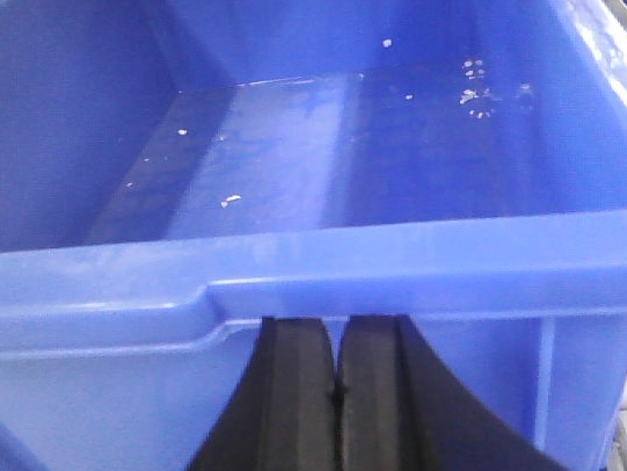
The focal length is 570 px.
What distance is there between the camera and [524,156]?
317 millimetres

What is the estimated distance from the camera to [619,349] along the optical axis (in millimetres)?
134

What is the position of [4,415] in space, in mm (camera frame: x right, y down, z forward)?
(-85, 50, 167)

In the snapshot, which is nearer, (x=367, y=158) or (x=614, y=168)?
(x=614, y=168)

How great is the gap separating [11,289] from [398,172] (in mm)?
335

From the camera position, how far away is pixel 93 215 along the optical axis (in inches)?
18.12

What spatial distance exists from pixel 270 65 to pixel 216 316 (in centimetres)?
50.8

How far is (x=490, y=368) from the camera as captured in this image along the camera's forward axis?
141 mm

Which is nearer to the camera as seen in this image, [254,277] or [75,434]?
[254,277]

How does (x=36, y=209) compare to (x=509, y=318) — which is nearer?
(x=509, y=318)

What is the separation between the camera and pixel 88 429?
0.557ft

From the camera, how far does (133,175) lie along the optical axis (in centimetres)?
50.6

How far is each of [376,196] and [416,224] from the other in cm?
29.7

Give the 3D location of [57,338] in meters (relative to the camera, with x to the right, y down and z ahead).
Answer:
(-0.054, 0.022, 0.127)

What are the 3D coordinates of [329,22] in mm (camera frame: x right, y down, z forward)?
(16, -208, 552)

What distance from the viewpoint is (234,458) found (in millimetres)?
79

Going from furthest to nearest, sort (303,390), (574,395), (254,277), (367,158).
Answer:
(367,158), (574,395), (254,277), (303,390)

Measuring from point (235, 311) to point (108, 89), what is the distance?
431mm

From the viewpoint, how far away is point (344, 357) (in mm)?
102

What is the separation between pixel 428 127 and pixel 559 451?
1.139 ft

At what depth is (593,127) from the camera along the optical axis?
174mm

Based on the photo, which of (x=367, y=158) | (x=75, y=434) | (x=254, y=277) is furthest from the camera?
(x=367, y=158)

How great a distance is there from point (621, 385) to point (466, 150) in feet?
1.03
